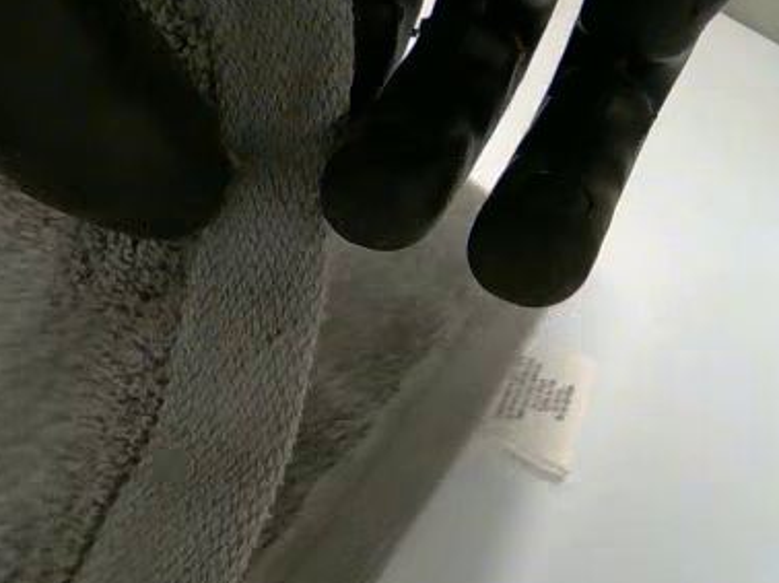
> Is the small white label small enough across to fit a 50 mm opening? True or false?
True
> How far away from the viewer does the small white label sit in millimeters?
Roughly 217 mm.
